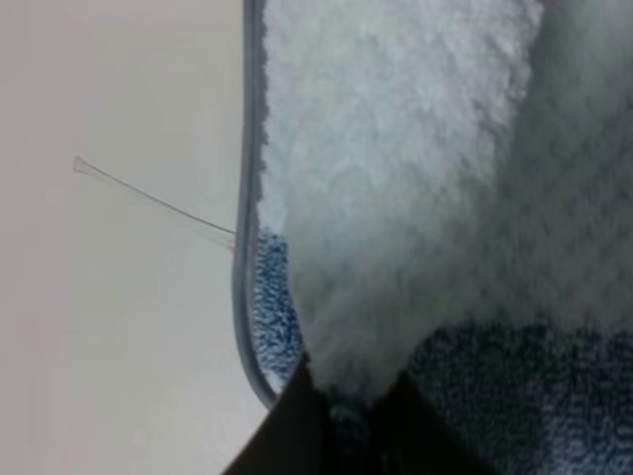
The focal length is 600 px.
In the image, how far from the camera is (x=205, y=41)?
0.686ft

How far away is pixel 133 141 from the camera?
0.738ft

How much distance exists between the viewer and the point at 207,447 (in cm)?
22.4

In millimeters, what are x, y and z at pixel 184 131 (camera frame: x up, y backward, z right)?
(37, -216, -47)

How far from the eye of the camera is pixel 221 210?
21.3cm

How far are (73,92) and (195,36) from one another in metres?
0.058

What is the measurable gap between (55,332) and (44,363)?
1.5cm

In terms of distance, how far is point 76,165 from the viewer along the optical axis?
237 millimetres

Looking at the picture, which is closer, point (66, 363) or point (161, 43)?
point (161, 43)

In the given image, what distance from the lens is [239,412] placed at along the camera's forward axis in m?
0.217

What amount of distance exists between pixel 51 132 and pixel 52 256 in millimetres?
50

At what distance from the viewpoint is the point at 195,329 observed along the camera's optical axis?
0.222m

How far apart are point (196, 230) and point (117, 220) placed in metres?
0.036

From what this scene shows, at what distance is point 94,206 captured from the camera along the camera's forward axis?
0.235 metres

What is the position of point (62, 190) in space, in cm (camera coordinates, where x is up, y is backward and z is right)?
(1.8, -24.0, -10.0)

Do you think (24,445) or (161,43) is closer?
(161,43)

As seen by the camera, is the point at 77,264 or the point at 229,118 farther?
the point at 77,264
